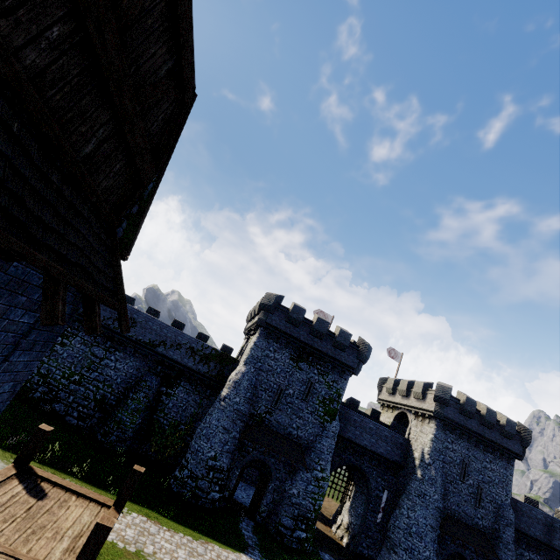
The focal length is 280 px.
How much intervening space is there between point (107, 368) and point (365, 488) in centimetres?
2748

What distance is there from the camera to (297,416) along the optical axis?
971 inches

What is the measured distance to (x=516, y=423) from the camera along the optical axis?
1134 inches

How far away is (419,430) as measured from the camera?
1145 inches

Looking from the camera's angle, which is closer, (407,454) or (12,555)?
(12,555)

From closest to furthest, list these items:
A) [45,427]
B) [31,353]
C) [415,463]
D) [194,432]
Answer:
[31,353] < [45,427] < [194,432] < [415,463]

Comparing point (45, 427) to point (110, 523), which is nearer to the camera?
point (110, 523)

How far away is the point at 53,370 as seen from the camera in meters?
23.8

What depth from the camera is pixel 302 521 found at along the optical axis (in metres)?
21.9

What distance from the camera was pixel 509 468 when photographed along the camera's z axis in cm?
2834

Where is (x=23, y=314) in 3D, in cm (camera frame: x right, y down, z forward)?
(-387, 52, 421)

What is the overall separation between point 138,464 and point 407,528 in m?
23.3

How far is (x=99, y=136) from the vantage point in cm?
391

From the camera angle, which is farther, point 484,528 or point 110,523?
point 484,528

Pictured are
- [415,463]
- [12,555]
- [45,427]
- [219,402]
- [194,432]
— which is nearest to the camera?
[12,555]

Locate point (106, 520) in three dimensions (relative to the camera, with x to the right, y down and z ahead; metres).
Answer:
(-3.63, 5.02, 5.86)

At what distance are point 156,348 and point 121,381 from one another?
3.93 meters

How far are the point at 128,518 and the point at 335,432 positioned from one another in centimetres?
1662

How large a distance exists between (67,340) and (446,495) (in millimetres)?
37202

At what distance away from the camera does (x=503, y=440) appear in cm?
2847

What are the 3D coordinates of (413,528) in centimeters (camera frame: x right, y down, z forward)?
(1148, 2142, 2409)

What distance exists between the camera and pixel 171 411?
82.3ft

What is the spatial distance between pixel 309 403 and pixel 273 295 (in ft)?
33.7
